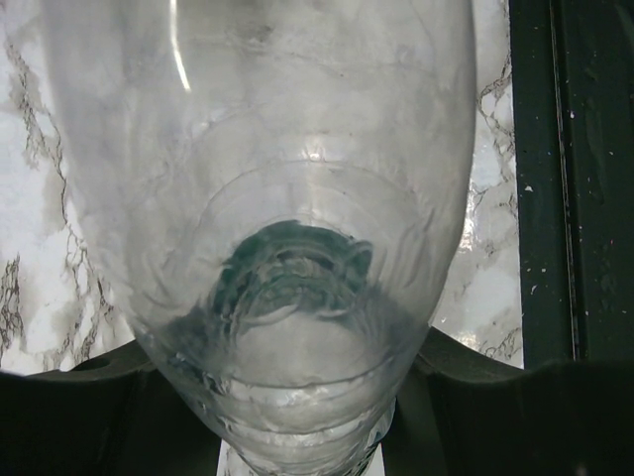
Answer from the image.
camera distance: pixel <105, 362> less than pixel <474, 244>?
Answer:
Yes
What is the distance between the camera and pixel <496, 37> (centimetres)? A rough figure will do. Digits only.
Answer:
29
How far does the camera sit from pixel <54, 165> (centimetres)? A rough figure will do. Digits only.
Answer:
31
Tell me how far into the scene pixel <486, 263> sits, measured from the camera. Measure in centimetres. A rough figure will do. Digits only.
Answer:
26
